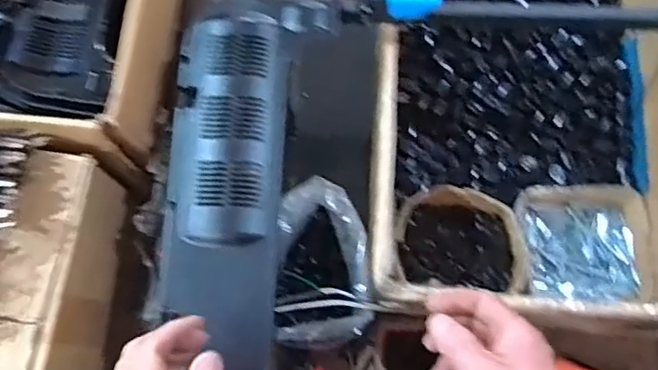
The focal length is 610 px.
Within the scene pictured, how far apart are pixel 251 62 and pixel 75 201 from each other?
0.758 ft

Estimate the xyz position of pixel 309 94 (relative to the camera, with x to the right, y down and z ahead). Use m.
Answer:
(-0.031, -0.146, 0.972)

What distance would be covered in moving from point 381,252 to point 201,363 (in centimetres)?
25.8

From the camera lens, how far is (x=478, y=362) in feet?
1.571

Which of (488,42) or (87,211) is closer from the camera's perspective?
(87,211)

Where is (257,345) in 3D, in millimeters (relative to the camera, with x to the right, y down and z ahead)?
(-70, 156, 588)

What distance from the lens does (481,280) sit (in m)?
0.760

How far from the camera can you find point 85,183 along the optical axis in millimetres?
614

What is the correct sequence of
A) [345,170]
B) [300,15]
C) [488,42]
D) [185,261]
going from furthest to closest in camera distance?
[345,170]
[488,42]
[300,15]
[185,261]

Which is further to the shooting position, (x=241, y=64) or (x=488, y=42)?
(x=488, y=42)

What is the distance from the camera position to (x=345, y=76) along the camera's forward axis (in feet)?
3.195

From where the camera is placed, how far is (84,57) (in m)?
0.717

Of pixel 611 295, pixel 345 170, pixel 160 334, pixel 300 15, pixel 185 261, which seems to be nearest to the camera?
pixel 160 334

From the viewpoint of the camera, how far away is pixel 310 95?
97.3 centimetres

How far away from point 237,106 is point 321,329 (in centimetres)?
26.0

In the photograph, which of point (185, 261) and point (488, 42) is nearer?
point (185, 261)

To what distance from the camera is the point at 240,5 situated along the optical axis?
69.2 cm

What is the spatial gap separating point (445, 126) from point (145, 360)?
546 millimetres

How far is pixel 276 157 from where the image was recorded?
624 millimetres

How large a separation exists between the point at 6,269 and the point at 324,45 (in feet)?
1.832

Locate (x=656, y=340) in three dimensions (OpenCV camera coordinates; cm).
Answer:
(44.4, 21.0, 82.1)

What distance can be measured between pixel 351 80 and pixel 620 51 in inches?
15.44

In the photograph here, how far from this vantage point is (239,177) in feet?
2.014
